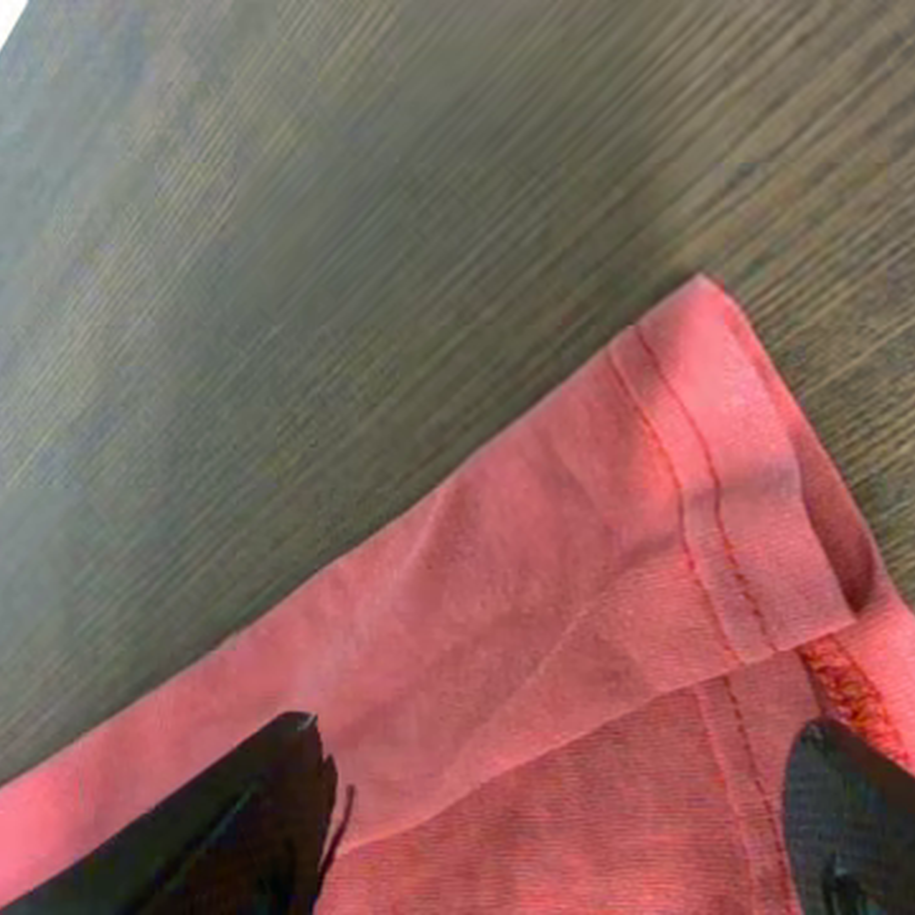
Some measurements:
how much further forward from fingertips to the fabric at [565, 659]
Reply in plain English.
Something like 1.7 inches.
